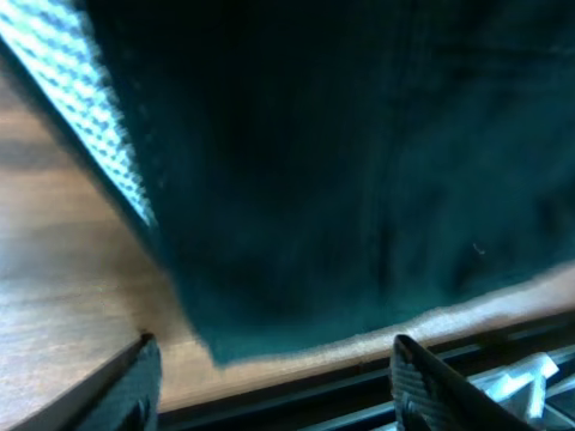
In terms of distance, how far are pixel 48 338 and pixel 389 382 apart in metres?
0.137

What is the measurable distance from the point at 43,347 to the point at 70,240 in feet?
0.117

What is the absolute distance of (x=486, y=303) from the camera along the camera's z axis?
16.6 cm

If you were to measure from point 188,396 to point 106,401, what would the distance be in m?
0.072

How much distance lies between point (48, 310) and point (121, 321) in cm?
1.6

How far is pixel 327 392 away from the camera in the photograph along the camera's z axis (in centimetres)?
16.1

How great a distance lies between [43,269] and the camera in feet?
0.217

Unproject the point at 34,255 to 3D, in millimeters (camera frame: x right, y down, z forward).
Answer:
(-42, 7, 63)

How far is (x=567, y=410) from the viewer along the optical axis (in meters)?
0.242

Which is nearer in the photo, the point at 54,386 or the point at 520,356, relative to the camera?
the point at 54,386

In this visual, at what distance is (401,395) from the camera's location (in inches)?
3.40

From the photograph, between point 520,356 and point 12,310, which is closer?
point 12,310

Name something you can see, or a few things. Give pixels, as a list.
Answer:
- shorts (374, 157)

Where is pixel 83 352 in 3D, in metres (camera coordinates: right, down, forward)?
(-0.048, 0.032, 0.089)

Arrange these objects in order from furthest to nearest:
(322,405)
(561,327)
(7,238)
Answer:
(561,327)
(322,405)
(7,238)

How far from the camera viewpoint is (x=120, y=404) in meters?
0.071

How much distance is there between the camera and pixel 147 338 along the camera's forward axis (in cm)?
8.9

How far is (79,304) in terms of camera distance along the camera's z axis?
76mm
